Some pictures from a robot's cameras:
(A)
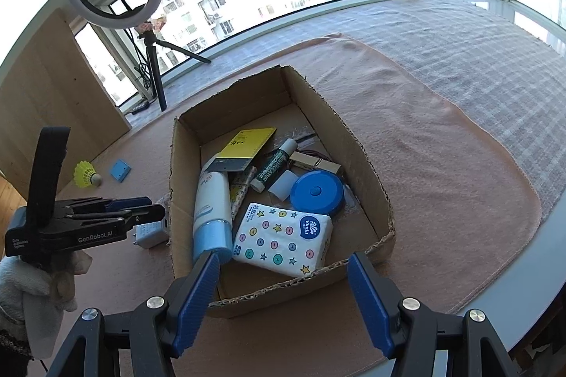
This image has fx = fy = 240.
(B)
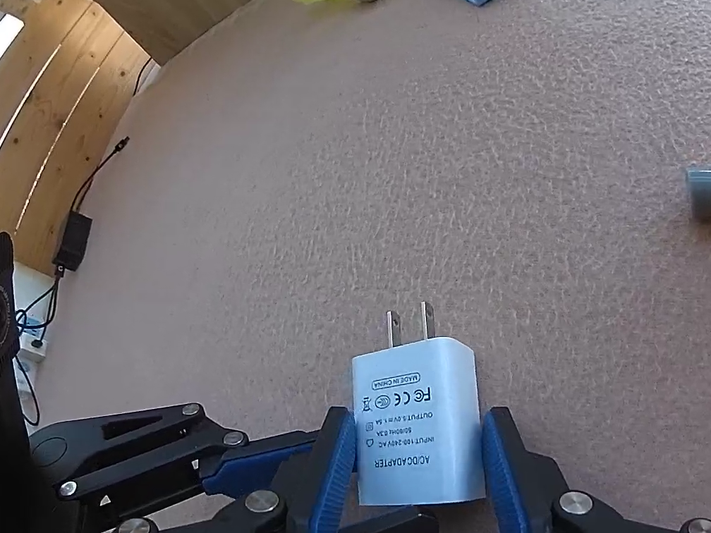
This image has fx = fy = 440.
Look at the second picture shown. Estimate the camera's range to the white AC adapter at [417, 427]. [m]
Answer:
0.113
